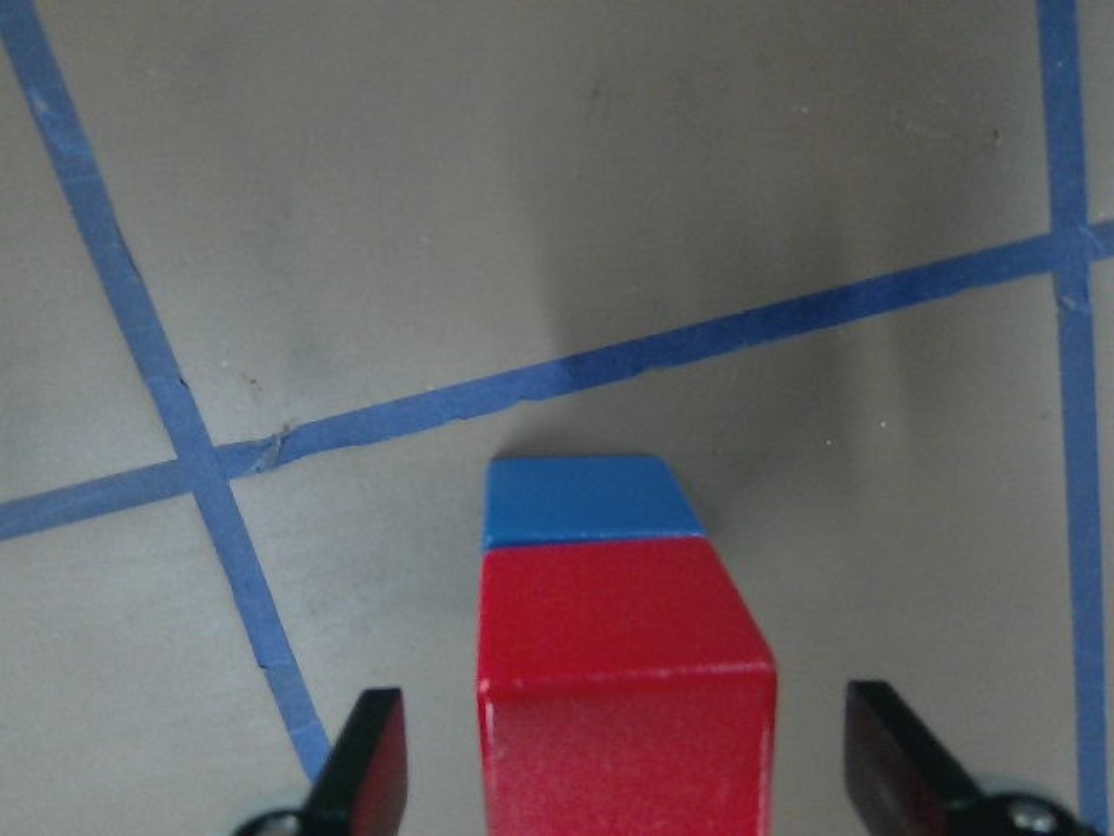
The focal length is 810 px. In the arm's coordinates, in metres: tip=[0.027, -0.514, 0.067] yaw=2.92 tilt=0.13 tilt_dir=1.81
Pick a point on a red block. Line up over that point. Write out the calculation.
Red block: pixel (629, 680)
Spot straight below the gripper: (620, 709)
Offset right in the picture ≈ -0.002 m
Offset up in the picture ≈ 0.022 m
Picture right, in the arm's axes = (cos(yaw), sin(yaw)) = (cos(2.92), sin(2.92)) = (-0.976, 0.220)
Picture up, in the arm's axes = (-sin(yaw), cos(yaw)) = (-0.220, -0.976)
Move = offset right * picture right + offset up * picture up = -0.002 * (-0.976, 0.220) + 0.022 * (-0.220, -0.976) = (-0.003, -0.022) m
New position = tip + move = (0.027, -0.514) + (-0.003, -0.022) = (0.024, -0.536) m
Length of the move = sqrt((-0.003)^2 + (-0.022)^2) = 0.022 m
Already lined up (within 0.02 m)? 0.022 >= 0.02, so no
